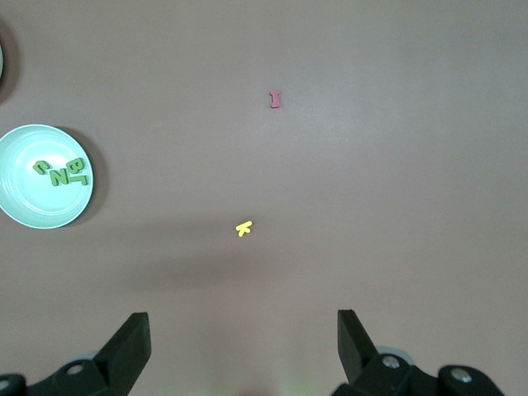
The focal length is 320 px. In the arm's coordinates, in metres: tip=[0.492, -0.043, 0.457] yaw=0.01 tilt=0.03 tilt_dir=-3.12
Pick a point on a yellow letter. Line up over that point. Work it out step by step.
Yellow letter: pixel (242, 228)
Where the gripper would land: (265, 205)
Error right in the image ≈ -0.042 m
Error up in the image ≈ -0.042 m
Image right, in the arm's axes = (cos(yaw), sin(yaw)) = (cos(0.01), sin(0.01)) = (1.000, 0.010)
Image up, in the arm's axes = (-sin(yaw), cos(yaw)) = (-0.010, 1.000)
Move = error right · image right + error up · image up = -0.042 · (1.000, 0.010) + (-0.042) · (-0.010, 1.000) = (-0.042, -0.042) m
Target = tip + move = (0.492, -0.043) + (-0.042, -0.042) = (0.450, -0.085) m
Length of the move = √((-0.042)² + (-0.042)²) = 0.059 m
Lined up to begin with (within 0.02 m)? 0.059 ≥ 0.02, so no
